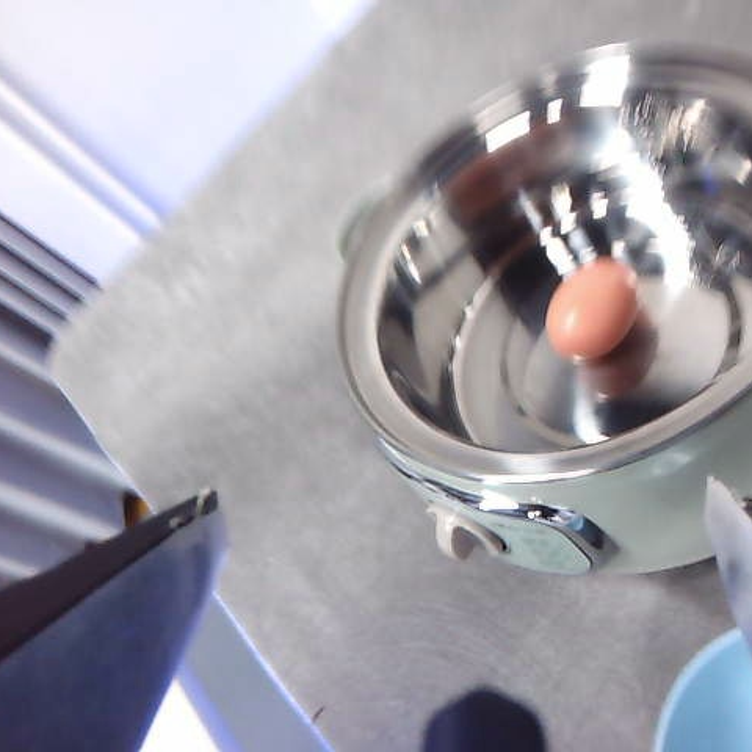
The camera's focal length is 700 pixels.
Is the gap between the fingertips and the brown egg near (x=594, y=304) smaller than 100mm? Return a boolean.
false
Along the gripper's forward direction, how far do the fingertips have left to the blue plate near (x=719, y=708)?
around 103mm
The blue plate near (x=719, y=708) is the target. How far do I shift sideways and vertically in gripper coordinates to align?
right: 100mm / down: 158mm
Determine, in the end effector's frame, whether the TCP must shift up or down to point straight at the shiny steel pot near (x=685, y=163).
up
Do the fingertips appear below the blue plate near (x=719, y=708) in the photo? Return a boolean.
false
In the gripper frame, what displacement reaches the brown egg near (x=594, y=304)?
right: 61mm / down: 23mm / forward: 226mm
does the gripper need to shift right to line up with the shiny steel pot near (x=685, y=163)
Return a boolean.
true
